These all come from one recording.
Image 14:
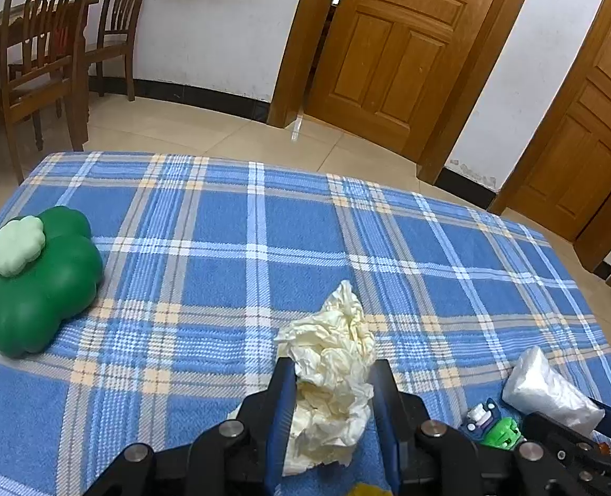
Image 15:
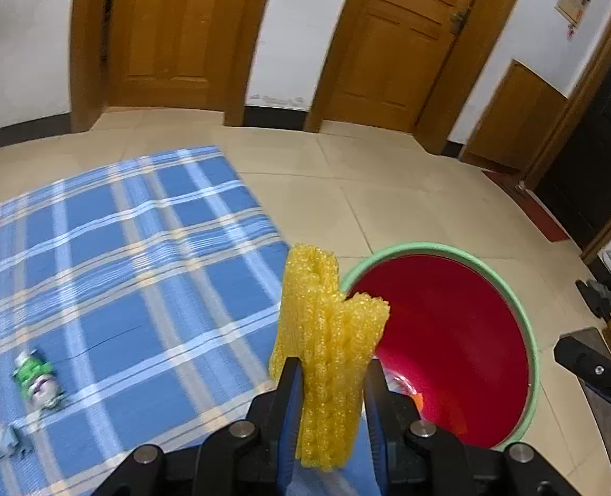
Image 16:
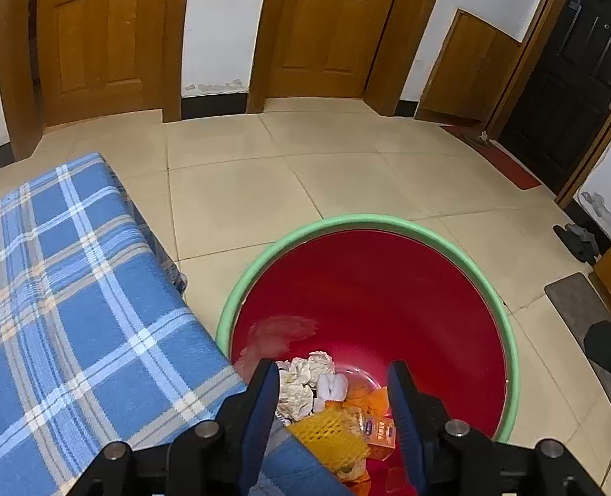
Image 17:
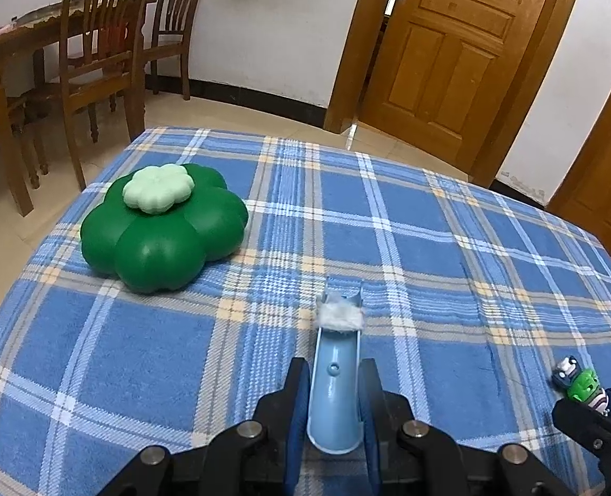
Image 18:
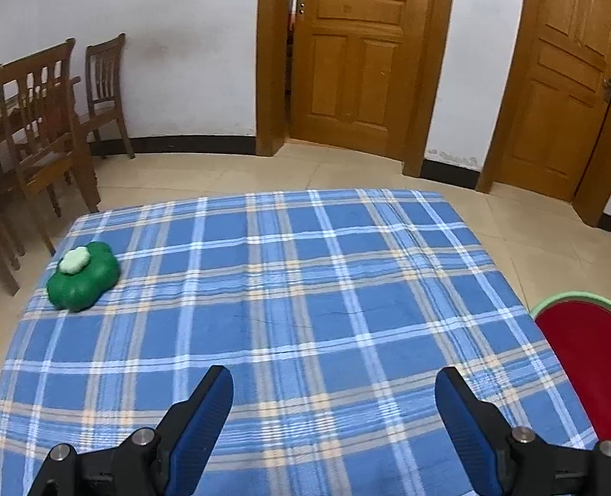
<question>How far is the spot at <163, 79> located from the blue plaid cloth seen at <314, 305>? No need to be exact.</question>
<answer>205cm</answer>
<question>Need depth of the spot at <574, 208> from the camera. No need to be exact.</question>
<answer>171cm</answer>
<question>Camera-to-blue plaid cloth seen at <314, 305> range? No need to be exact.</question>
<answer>29cm</answer>
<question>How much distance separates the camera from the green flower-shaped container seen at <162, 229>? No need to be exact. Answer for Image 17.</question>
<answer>14cm</answer>
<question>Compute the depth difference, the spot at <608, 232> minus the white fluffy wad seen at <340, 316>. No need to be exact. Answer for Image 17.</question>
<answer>134cm</answer>
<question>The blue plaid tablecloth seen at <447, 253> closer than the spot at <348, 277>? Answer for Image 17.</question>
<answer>nope</answer>
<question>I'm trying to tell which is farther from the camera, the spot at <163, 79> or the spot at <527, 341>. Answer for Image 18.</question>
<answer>the spot at <163, 79></answer>
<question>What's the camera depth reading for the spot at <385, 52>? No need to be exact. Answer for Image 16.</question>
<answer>180cm</answer>
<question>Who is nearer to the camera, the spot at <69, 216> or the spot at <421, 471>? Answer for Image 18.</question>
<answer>the spot at <421, 471></answer>
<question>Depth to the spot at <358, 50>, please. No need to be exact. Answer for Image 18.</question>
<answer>165cm</answer>
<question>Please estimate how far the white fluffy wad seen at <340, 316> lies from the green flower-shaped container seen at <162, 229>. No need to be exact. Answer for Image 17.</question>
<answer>9cm</answer>
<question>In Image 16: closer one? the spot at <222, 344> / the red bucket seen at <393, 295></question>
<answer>the spot at <222, 344></answer>
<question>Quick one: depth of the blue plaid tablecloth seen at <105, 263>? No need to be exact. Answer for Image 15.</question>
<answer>22cm</answer>
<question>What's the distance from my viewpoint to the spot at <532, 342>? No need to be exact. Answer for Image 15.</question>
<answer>28cm</answer>
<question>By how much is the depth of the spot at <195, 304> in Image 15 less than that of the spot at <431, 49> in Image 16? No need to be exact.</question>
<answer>146cm</answer>
